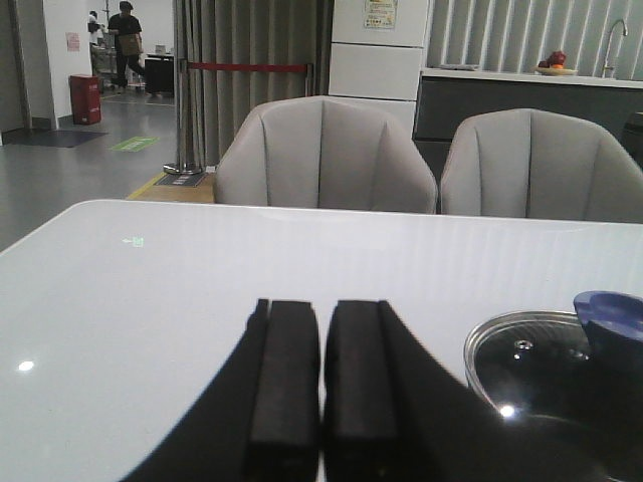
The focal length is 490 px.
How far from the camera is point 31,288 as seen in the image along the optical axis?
1.787ft

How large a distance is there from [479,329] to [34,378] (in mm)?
360

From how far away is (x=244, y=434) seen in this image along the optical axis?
69mm

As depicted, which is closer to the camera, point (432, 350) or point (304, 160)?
point (432, 350)

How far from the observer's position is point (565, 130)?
1.159 meters

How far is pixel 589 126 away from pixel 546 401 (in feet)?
3.193

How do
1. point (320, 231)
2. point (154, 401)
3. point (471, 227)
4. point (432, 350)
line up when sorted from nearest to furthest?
point (154, 401), point (432, 350), point (320, 231), point (471, 227)

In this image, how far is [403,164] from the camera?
3.570 ft

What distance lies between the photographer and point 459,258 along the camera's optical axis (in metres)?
0.704

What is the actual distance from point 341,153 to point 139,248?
0.597m

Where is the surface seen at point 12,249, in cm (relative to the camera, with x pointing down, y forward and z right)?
(3.8, 60.8, -37.9)

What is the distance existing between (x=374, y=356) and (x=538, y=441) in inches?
1.29

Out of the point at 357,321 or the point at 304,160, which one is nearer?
the point at 357,321

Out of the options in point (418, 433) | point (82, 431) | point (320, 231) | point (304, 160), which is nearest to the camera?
point (418, 433)

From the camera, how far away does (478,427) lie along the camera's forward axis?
7.2 centimetres

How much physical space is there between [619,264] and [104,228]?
2.416 ft

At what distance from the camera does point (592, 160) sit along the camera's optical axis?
1.134 meters

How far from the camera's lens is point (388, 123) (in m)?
1.137

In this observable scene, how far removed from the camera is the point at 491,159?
1.152 meters

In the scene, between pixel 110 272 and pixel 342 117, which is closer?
pixel 110 272

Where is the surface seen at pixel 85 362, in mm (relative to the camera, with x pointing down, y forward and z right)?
(126, 436, -208)

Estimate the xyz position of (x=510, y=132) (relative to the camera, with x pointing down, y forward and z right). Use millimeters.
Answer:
(-205, 1169, 445)

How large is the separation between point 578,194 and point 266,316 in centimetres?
120.2
